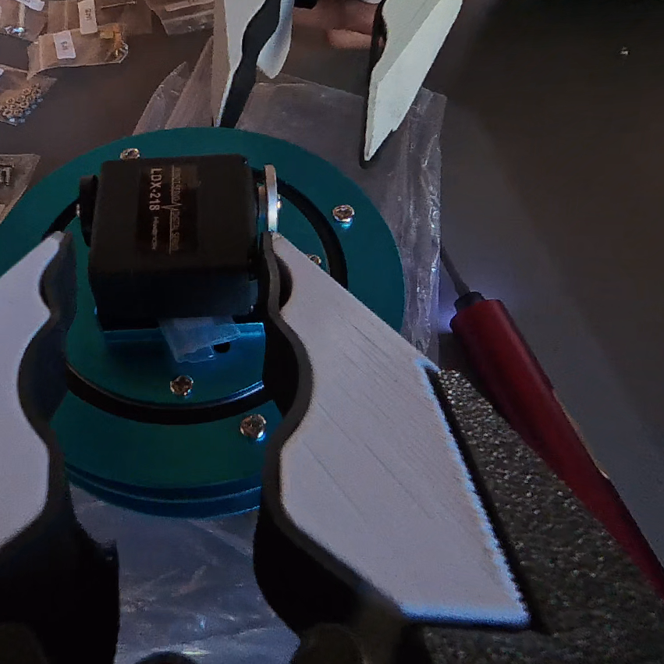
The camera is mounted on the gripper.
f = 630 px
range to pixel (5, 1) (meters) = 0.341
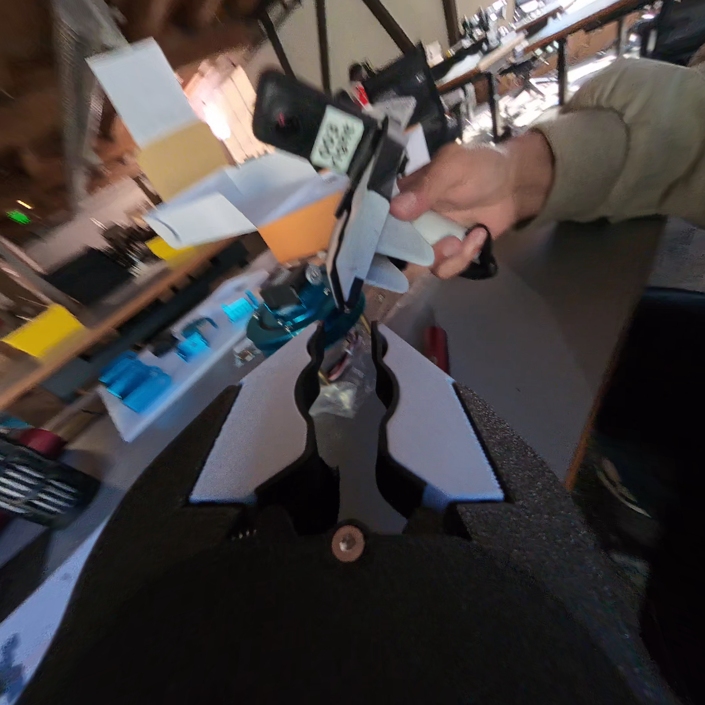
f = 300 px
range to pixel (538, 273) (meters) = 0.280
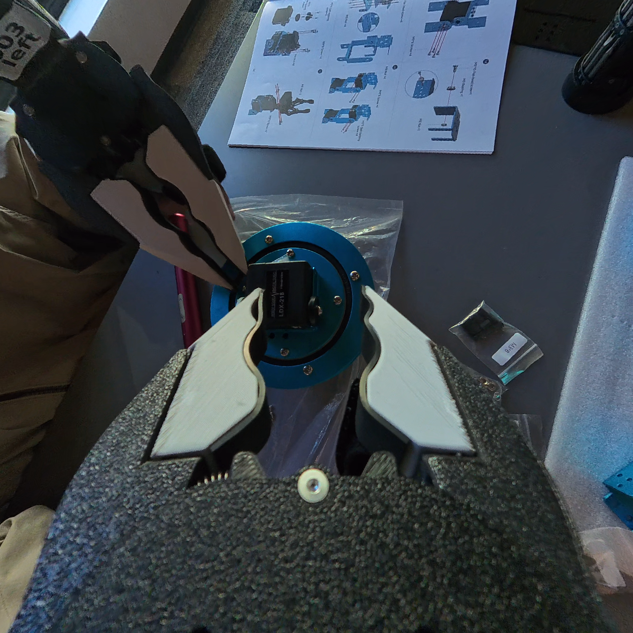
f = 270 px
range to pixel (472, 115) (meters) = 0.263
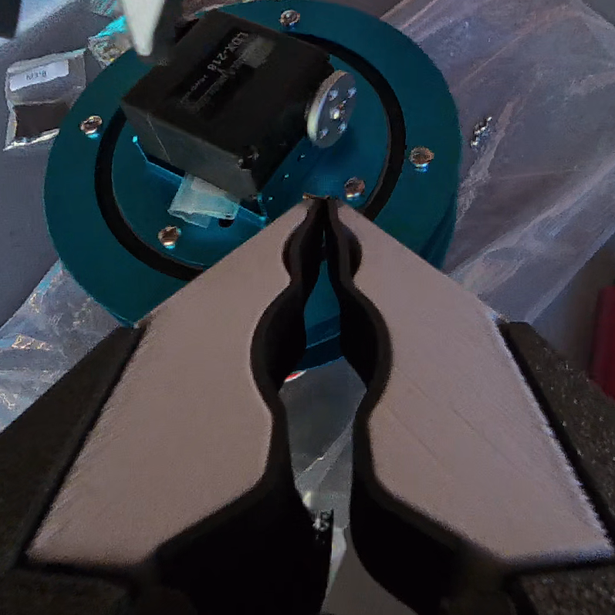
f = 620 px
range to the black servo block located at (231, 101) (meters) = 0.149
